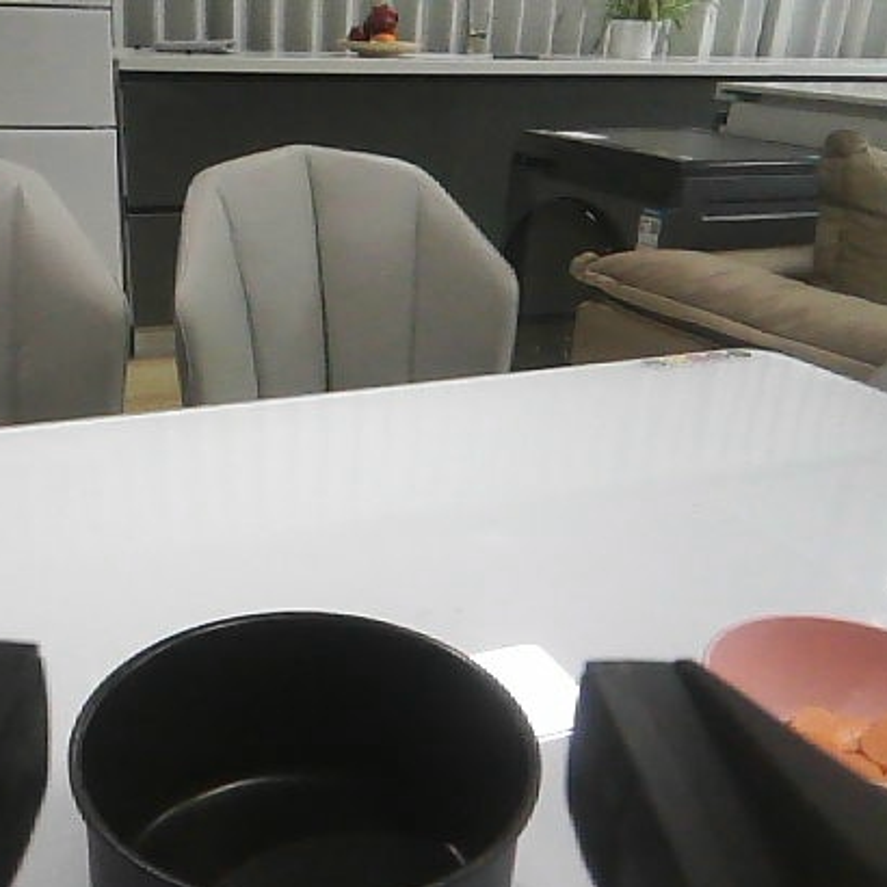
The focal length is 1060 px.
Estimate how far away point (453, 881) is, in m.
0.325
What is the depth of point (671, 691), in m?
0.101
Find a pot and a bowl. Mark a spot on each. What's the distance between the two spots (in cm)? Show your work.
Pot: at (303, 788), depth ≈ 47.8 cm
Bowl: at (790, 660), depth ≈ 52.5 cm
Difference across the image ≈ 24.4 cm
Depth difference = 52.5 - 47.8 = 4.7 cm
Distance = √(difference across the image² + depth difference²) = √(24.4² + 4.7²) = 24.8 cm
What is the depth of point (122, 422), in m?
0.888
